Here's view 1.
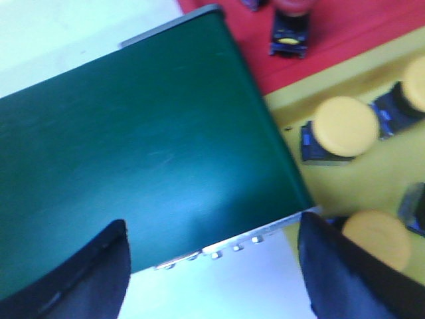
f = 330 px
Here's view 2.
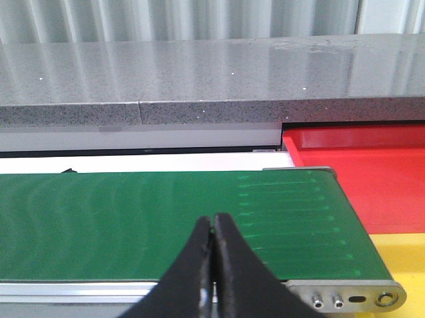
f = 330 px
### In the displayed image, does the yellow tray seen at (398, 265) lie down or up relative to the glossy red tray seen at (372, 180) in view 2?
Down

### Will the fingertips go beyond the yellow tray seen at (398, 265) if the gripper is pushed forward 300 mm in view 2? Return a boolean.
True

